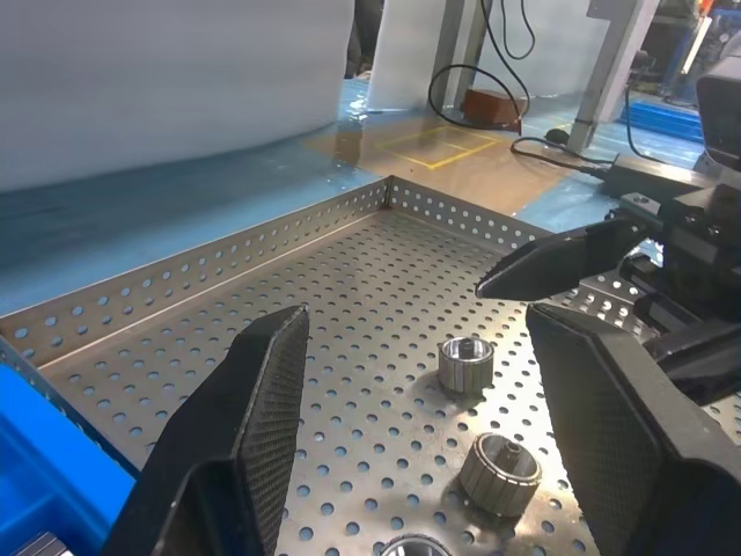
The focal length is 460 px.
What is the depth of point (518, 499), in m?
0.211
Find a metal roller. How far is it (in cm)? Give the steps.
Pixel: (500, 474)
Endpoints: (467, 460), (532, 492)
Span in the image = sqrt((532 - 467)^2 + (492 - 460)^2) = 72 px
Physical span: about 3.2 cm
Distance from the camera = focal length * physical span / span in the image = 460 * 3.2 / 72 = 20.4 cm
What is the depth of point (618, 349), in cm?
7.5
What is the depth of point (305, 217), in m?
0.415
